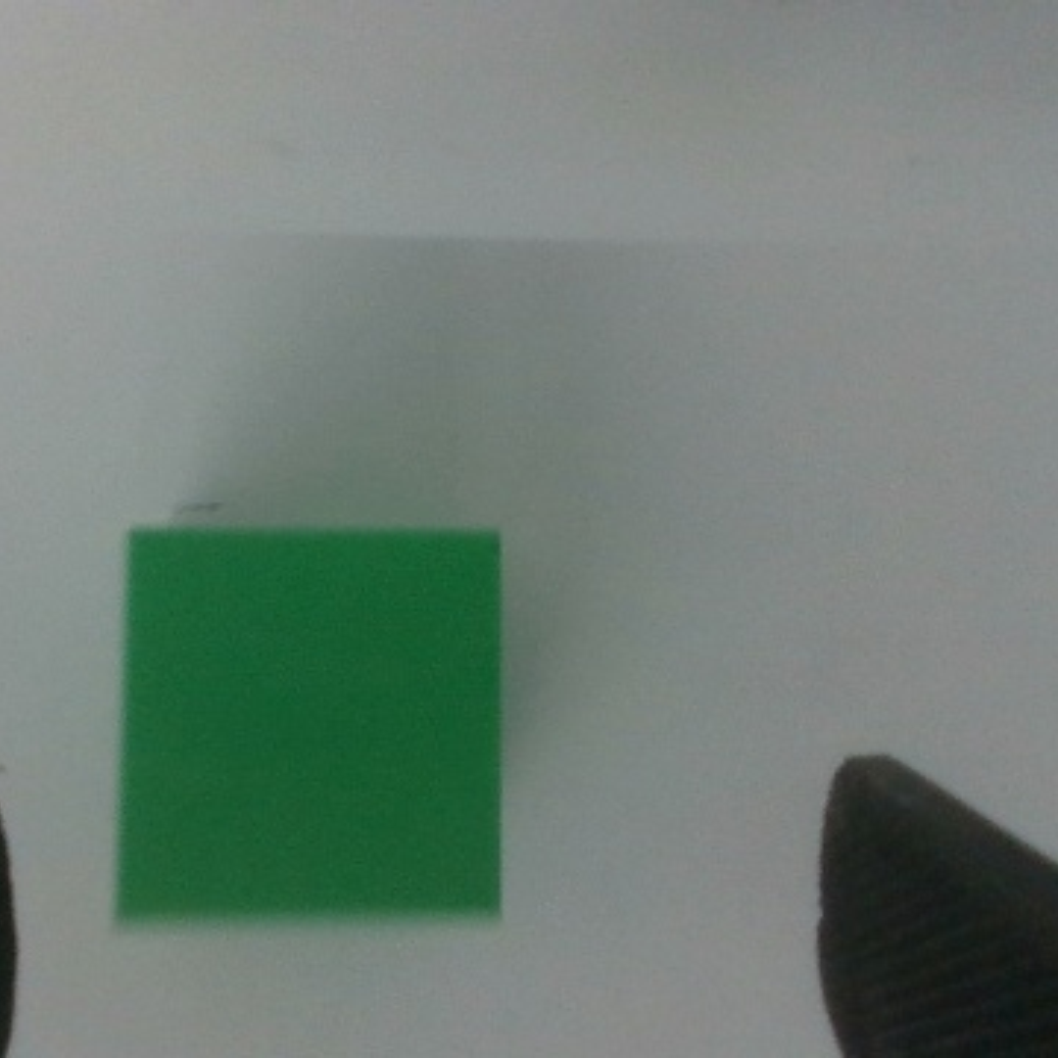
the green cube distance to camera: 0.171 m.
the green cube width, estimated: 0.051 m.
